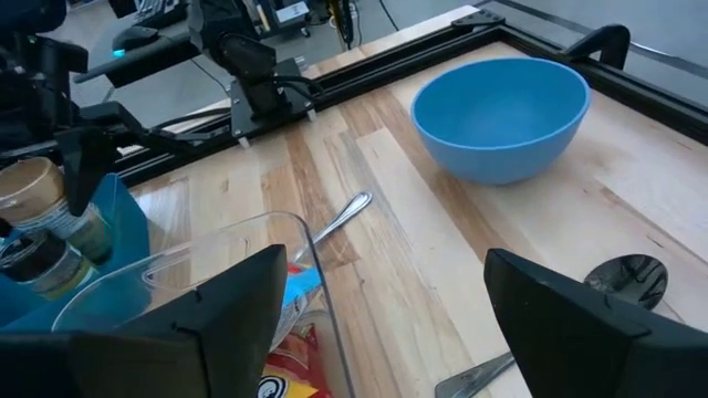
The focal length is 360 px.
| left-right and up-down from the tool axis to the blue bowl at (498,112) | 143 millimeters to the right and 10 millimeters up. |
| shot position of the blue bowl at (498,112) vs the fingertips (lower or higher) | Higher. |
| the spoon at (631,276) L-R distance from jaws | 169 millimeters to the right. |
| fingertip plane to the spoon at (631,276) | 104 millimeters. |
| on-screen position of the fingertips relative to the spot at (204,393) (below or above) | Above. |
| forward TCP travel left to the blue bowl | 297 millimeters. |
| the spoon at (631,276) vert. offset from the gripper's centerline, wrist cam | 72 millimeters down. |
